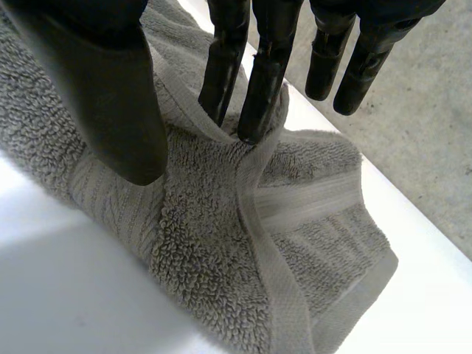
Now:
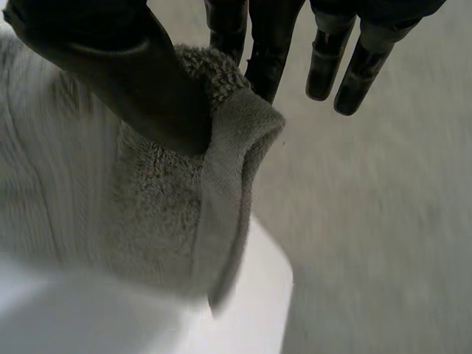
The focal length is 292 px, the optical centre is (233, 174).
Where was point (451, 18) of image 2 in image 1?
out of view
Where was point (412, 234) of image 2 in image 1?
out of view
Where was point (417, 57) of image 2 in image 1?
out of view
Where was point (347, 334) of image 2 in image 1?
out of view
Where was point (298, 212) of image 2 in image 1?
out of view
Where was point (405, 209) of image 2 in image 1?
out of view
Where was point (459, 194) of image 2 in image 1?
out of view
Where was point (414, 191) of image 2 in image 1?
out of view
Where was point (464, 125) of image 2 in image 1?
out of view
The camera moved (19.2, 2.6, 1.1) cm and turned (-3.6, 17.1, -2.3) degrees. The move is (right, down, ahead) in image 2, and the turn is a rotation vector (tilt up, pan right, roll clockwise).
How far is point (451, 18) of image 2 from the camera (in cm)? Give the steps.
In image 1: out of view, so can't triangulate
Depth by eye ≈ 45.9 cm
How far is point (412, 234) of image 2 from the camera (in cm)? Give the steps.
In image 1: out of view, so can't triangulate
Depth by eye ≈ 53.1 cm
